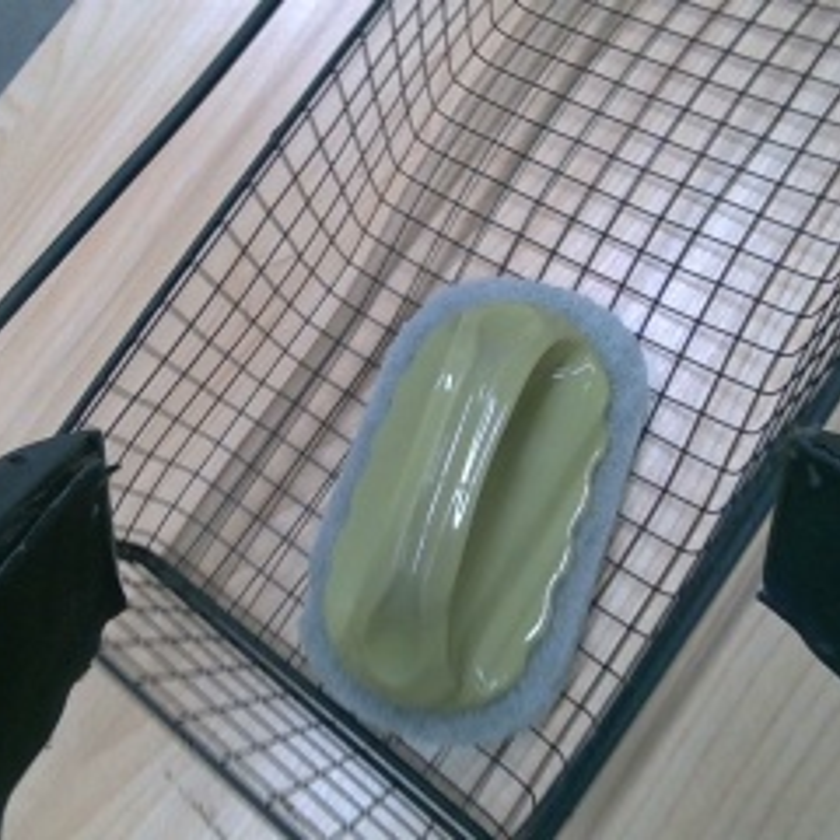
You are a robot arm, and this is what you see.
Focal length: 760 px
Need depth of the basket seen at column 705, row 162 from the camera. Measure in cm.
24.6 centimeters or so.

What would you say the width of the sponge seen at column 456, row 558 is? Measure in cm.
Around 7.7 centimeters across.

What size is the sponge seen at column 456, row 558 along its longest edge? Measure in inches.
5.2 inches.

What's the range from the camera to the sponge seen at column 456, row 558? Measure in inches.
It's roughly 7.4 inches from the lens.

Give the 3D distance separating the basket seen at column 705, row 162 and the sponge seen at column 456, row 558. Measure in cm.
roughly 15.9 centimeters

